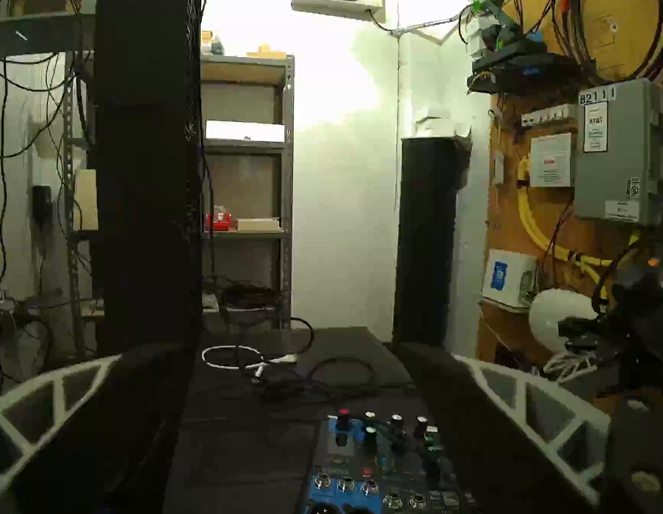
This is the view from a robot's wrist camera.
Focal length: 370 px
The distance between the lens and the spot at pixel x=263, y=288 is 179.3 centimeters.
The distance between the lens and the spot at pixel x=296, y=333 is 69.9 centimeters.
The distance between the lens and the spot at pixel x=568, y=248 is 124.9 centimeters.
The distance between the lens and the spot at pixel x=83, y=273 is 146.0 centimeters.
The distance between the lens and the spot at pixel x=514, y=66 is 112.1 centimeters.
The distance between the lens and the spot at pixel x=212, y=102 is 170.6 centimeters.
